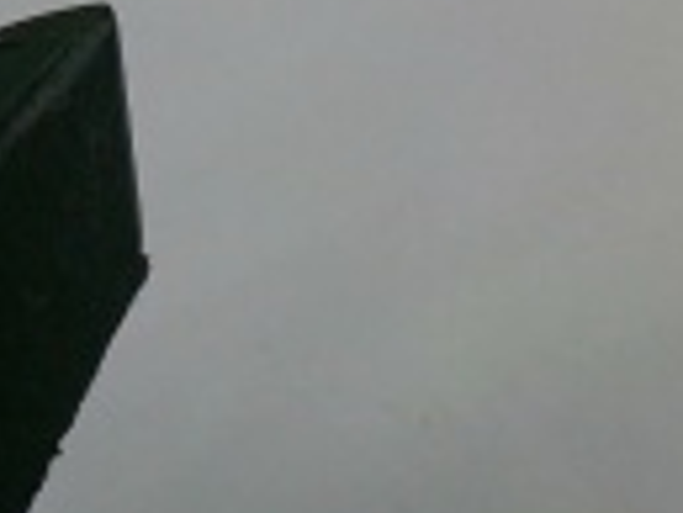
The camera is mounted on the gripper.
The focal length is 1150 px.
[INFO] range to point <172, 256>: 8 in
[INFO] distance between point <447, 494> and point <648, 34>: 4 in
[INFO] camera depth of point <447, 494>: 7 in
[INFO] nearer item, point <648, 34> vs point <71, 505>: point <71, 505>
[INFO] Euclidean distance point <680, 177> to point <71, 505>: 4 in
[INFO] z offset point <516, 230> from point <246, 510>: 1 in
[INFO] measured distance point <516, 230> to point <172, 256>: 2 in
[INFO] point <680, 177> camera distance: 8 in
